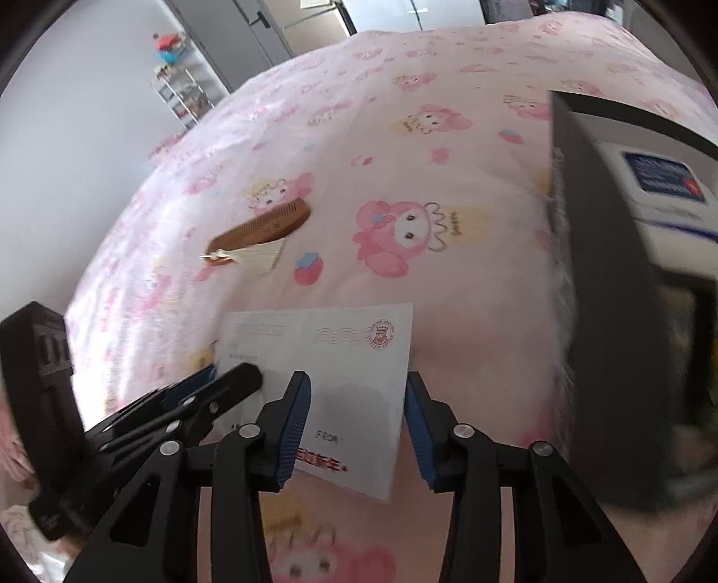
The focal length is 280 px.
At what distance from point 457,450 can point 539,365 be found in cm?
9.3

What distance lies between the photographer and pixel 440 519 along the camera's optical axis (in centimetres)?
10.6

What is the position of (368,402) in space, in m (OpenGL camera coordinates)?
(0.006, -0.044, -0.122)

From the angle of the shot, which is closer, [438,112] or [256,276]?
[256,276]

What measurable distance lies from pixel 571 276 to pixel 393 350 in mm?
120

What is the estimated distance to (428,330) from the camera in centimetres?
15.8

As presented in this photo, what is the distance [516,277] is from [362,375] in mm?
114

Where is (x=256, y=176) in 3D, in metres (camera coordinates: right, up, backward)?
(-0.135, 0.178, -0.329)

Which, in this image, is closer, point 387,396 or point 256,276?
point 387,396

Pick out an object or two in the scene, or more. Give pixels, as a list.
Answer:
- white-and-blue packet [664, 189]

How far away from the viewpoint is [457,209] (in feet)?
0.649

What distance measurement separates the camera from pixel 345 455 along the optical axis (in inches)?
4.66

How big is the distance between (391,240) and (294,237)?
0.306 feet

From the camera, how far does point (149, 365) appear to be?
0.223 meters

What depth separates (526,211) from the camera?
177 millimetres

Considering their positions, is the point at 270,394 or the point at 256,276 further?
the point at 256,276

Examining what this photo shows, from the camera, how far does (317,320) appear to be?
0.152 m

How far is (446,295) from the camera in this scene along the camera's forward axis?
6.49 inches
